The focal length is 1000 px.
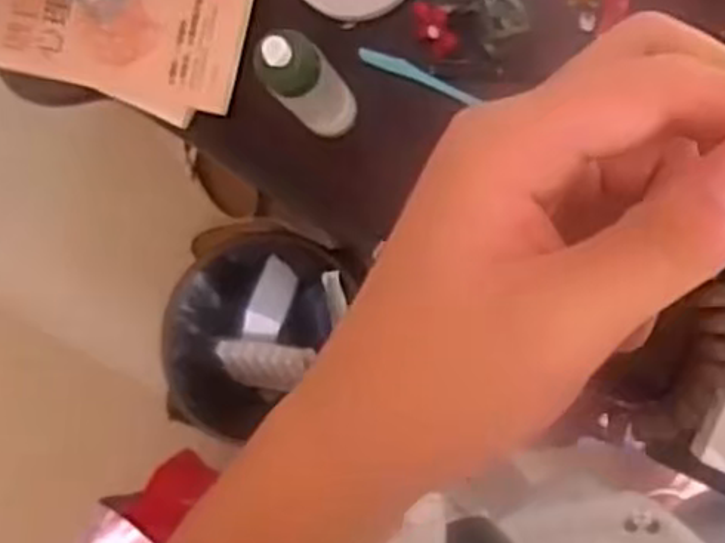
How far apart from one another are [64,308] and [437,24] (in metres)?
1.595

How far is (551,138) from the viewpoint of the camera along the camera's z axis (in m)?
0.215

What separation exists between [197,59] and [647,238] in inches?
24.97

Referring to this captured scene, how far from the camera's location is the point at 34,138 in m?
2.038

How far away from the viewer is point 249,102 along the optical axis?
80.8 cm

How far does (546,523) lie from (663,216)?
1.170 feet

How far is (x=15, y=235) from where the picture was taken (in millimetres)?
2079

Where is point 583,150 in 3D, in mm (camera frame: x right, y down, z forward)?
(48, -26, 214)

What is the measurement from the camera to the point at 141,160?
2.157 metres

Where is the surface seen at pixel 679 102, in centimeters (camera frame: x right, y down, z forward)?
(6.7, -3.6, 20.8)

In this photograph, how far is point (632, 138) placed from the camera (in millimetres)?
212

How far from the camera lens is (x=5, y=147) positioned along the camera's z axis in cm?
200.8

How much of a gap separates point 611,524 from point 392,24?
0.434 m

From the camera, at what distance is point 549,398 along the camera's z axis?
217 mm

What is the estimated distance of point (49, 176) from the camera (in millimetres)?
2079

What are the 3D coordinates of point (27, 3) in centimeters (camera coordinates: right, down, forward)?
(-26.7, -21.5, 81.7)
